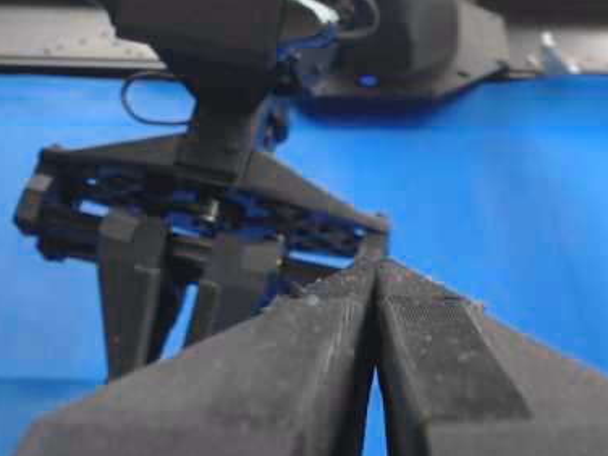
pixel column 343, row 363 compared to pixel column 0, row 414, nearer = Pixel column 343, row 363
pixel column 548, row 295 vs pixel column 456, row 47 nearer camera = Pixel column 548, row 295
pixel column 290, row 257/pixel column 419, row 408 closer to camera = Pixel column 419, row 408
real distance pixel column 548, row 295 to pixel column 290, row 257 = 224 millimeters
